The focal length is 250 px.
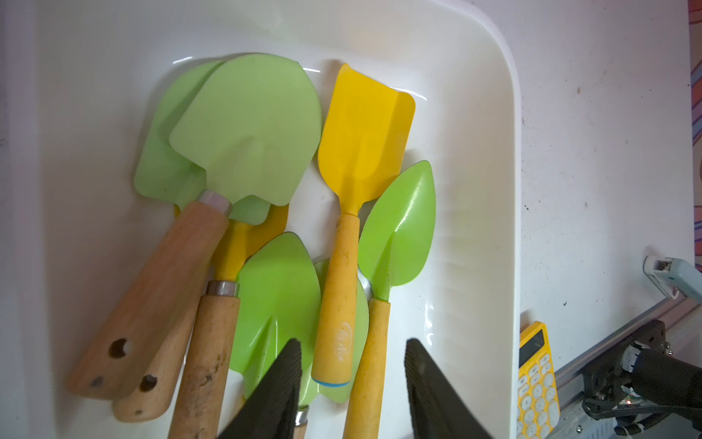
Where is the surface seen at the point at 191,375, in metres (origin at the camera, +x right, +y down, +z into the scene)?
(-0.081, 0.075, 0.124)

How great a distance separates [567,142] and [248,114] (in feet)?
1.153

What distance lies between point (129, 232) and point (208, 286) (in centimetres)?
5.8

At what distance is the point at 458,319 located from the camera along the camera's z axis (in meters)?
0.208

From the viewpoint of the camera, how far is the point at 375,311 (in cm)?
18.9

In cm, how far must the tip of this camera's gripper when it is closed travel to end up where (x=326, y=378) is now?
6.2

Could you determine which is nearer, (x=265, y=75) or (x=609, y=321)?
(x=265, y=75)

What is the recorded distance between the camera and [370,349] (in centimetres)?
18.3

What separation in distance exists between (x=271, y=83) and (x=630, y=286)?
20.79 inches

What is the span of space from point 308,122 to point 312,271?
0.306 ft

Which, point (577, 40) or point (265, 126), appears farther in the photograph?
point (577, 40)

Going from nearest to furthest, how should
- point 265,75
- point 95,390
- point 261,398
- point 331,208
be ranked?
point 261,398 → point 95,390 → point 265,75 → point 331,208

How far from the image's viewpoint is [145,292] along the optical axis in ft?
0.344

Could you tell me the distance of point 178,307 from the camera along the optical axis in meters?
0.111

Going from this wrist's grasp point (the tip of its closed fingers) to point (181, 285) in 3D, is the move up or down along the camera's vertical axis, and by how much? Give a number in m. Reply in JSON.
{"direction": "up", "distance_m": 0.021}

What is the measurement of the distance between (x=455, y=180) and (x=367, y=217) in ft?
0.264

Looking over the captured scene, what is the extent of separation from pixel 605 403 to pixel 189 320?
1.597 feet

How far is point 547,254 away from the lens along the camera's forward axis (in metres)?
0.287

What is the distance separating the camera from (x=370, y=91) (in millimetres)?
179

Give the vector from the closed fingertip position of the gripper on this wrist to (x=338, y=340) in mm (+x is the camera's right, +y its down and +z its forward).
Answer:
(-8, 20, 53)

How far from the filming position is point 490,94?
171 millimetres

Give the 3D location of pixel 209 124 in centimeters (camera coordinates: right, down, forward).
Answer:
(-7.9, -4.8, 13.6)

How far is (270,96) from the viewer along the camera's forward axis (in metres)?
0.150

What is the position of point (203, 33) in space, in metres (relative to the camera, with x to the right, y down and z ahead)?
(-0.088, -0.101, 0.145)

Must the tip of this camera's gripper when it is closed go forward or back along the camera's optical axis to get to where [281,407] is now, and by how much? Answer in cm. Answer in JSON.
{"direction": "back", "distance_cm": 2.3}

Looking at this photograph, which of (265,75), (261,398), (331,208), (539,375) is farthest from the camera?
(539,375)

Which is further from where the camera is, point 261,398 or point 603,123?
point 603,123
